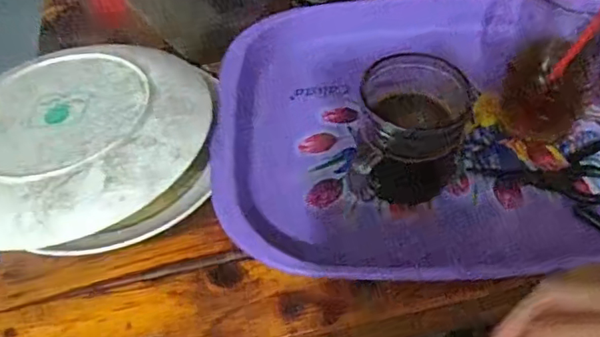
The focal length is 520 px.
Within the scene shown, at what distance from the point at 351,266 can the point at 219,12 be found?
0.289 metres

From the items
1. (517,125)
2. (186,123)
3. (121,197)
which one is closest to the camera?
(121,197)

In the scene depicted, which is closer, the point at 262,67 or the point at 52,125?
the point at 52,125

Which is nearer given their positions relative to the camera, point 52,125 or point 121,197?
point 121,197

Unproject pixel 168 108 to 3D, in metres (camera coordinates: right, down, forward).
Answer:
(-0.089, -0.041, 0.373)

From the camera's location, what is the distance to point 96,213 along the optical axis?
12.97 inches

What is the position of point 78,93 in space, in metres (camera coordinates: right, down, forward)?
(-0.155, -0.053, 0.393)

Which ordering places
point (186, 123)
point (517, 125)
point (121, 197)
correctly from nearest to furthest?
1. point (121, 197)
2. point (186, 123)
3. point (517, 125)

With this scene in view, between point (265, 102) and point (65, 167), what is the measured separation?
0.543 feet

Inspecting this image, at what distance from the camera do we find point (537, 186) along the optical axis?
392 mm

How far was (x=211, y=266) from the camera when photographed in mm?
369

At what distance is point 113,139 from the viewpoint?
355 millimetres

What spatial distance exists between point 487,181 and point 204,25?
0.960 ft

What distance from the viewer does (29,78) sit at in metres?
0.403

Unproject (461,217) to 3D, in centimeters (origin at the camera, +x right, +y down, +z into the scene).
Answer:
(12.0, 3.7, 37.6)

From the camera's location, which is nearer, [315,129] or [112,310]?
[112,310]

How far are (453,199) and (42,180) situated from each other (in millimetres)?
277

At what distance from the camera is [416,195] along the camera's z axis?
0.389 metres

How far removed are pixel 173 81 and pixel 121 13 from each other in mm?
124

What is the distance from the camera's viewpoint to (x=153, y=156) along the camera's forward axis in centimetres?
34.9

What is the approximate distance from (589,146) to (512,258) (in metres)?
0.134

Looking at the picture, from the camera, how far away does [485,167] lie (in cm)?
40.5

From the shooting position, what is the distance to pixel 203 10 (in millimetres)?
495
